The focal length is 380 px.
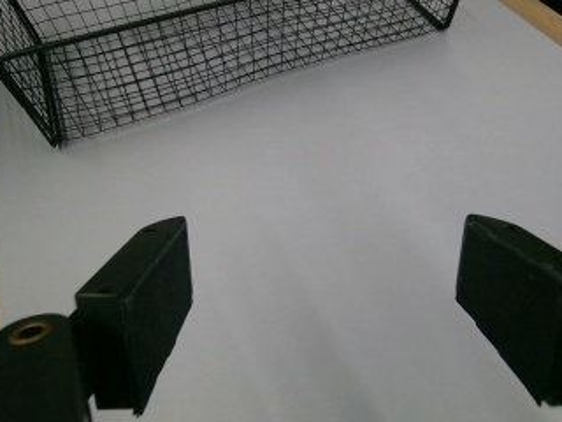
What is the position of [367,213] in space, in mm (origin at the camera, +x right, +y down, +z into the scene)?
(61, 2, 265)

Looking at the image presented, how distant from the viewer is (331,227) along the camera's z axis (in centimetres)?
26.0

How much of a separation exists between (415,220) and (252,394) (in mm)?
154

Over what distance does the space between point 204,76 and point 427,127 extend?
196 mm

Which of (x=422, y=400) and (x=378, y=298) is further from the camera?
(x=378, y=298)

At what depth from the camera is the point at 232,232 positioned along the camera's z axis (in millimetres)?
258

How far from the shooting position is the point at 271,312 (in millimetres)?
230

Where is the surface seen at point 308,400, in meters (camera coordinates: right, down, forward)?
(0.015, 0.102, 0.205)

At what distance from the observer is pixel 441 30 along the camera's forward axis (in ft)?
1.221

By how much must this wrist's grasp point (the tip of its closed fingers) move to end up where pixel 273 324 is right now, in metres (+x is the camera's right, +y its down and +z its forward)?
(-0.016, 0.061, 0.114)

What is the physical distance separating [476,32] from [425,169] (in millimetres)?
189

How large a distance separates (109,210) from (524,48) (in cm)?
39.6

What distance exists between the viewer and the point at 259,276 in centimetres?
24.2

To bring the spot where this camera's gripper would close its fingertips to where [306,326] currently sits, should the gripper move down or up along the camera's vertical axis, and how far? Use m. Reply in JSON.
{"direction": "down", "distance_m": 0.062}

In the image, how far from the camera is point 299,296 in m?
0.235

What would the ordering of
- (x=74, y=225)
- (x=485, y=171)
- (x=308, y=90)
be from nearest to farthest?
1. (x=74, y=225)
2. (x=485, y=171)
3. (x=308, y=90)

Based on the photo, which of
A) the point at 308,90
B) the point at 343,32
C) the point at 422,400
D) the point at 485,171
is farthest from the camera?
the point at 343,32

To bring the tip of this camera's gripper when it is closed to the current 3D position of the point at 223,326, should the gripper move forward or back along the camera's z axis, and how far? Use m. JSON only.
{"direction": "forward", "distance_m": 0.114}

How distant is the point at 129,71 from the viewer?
1.121 ft

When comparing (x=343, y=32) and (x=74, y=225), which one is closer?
(x=74, y=225)

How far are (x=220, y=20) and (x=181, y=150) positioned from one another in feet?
0.549

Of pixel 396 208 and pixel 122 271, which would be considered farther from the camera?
pixel 396 208

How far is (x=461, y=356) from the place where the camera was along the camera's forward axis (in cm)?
21.6

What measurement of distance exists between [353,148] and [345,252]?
89 millimetres

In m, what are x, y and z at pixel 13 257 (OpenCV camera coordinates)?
(-0.173, 0.030, 0.250)

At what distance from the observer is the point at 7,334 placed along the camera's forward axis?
0.062 metres

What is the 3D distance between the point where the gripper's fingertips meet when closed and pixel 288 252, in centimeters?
14.0
